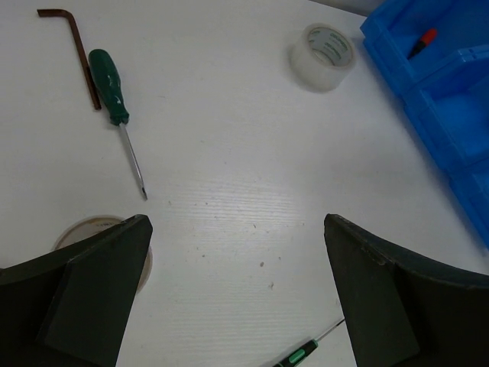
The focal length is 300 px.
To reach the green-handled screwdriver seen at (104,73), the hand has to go left.
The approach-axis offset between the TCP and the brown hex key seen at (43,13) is 13.1 inches.
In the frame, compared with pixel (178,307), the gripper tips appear higher.
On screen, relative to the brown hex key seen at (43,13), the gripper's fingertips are lower.
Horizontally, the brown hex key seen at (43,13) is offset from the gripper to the left.
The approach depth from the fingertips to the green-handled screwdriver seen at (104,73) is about 9.7 inches.
